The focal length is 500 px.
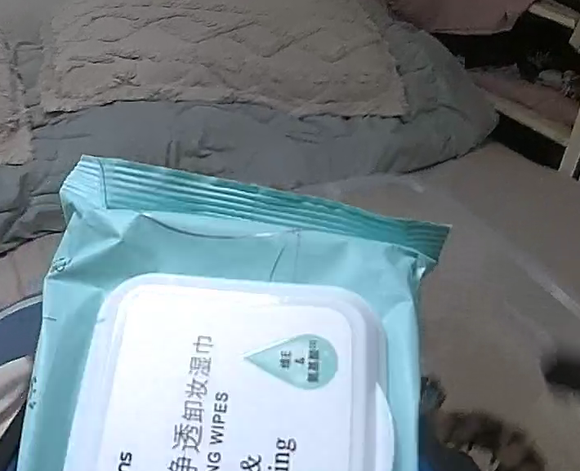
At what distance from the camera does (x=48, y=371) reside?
0.10 metres

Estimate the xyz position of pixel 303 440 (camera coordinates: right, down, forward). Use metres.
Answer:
(0.003, 0.038, 0.089)

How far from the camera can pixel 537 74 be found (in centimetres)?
113.6

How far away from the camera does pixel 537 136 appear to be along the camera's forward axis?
107.1cm

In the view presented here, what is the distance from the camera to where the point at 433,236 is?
135 mm

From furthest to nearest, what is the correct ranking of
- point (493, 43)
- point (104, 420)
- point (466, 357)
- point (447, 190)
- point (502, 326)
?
point (493, 43) > point (447, 190) > point (502, 326) > point (466, 357) > point (104, 420)

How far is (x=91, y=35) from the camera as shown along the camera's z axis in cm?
71.9

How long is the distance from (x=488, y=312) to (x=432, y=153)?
0.43 m

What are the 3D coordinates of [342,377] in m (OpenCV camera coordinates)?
(0.011, 0.028, 0.098)

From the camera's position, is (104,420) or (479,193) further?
(479,193)

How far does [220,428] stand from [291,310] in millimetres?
30

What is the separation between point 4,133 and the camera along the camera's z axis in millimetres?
592

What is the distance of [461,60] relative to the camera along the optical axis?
1.23 m

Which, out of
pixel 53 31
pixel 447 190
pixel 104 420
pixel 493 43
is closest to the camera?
pixel 104 420

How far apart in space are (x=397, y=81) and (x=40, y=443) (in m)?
0.97

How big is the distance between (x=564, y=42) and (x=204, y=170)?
0.93m

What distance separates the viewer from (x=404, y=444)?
9.6 centimetres

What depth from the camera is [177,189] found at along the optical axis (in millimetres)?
127

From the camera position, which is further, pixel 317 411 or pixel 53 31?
pixel 53 31

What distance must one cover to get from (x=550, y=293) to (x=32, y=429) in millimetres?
742

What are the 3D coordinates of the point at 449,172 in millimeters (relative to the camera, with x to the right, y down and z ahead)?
(319, -126, 959)

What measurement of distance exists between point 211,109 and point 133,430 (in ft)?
2.42

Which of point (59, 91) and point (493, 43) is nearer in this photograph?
point (59, 91)
